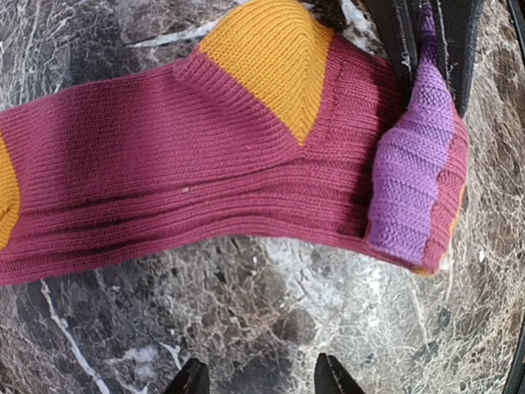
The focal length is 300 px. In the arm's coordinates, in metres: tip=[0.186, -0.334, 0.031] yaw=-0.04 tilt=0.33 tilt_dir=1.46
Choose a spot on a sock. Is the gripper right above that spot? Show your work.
Sock: pixel (419, 166)
Going straight down, the gripper lands at: (259, 344)
Gap right in the picture: about 0.046 m
Gap up in the picture: about 0.068 m
Picture right, in the arm's axes = (cos(yaw), sin(yaw)) = (cos(-0.04), sin(-0.04)) = (0.999, -0.040)
Picture up, in the arm's axes = (-sin(yaw), cos(yaw)) = (0.040, 0.999)
Move = gap right * picture right + gap up * picture up = 0.046 * (0.999, -0.040) + 0.068 * (0.040, 0.999) = (0.049, 0.066) m
Target = tip + move = (0.186, -0.334) + (0.049, 0.066) = (0.235, -0.268) m
Distance to move = sqrt(0.049^2 + 0.066^2) = 0.082 m
Lined up (within 0.02 m)? 0.082 >= 0.02, so no
